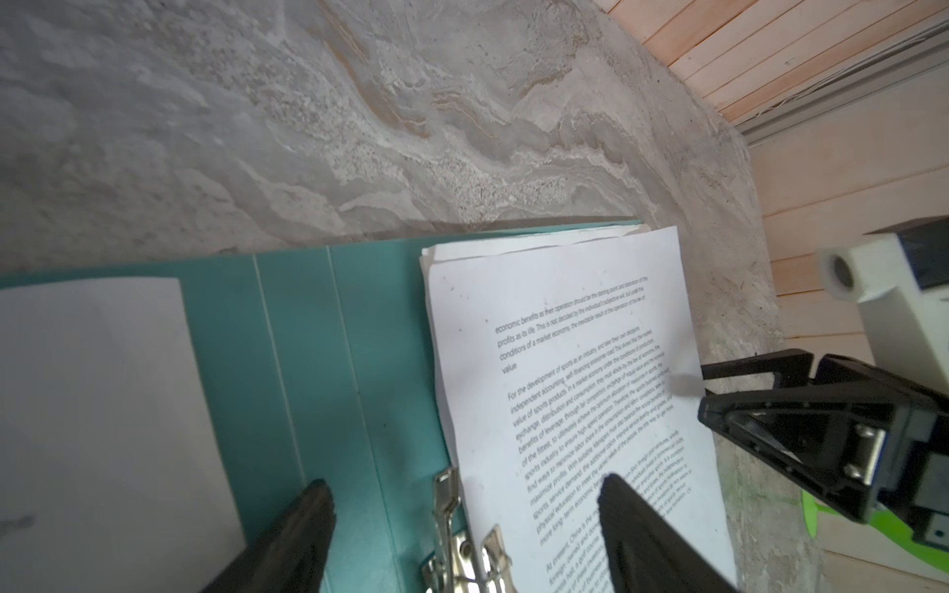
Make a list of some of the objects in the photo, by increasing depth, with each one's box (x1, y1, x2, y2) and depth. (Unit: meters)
teal folder: [0, 224, 601, 593]; 0.103 m
metal binder clip: [420, 467, 517, 593]; 0.115 m
white printed paper: [427, 228, 736, 593]; 0.168 m

